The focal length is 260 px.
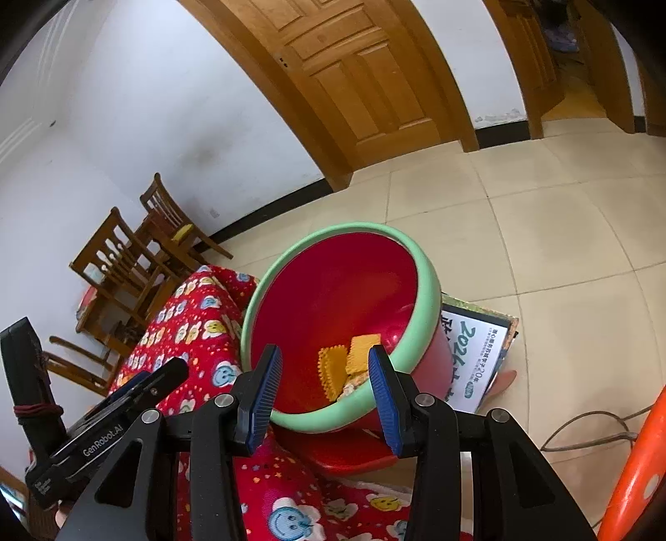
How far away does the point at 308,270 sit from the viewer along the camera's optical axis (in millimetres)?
363

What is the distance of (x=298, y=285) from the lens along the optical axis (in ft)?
1.211

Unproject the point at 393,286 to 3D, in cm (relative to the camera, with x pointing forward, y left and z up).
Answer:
(35.7, -9.4, -0.3)

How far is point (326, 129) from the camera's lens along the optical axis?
1.487m

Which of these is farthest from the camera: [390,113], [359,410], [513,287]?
[390,113]

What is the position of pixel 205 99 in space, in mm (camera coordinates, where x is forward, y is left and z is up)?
(1208, 795, 1207)

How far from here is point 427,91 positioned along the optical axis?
1.106m

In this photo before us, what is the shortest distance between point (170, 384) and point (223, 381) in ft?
0.288

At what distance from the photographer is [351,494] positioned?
0.580 feet

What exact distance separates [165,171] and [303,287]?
218.3cm

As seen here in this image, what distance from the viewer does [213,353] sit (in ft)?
0.863

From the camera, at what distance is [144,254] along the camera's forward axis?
1163mm

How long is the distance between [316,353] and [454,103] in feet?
4.501

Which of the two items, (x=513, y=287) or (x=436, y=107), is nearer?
(x=513, y=287)

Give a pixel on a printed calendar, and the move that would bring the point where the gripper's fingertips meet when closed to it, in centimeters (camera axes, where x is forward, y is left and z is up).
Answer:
(475, 354), offset (23.0, -23.9, -7.6)

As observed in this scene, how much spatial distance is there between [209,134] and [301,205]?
0.879m

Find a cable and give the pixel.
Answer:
(591, 429)

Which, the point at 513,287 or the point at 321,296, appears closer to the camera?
the point at 321,296

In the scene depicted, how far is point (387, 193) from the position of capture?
4.342 ft
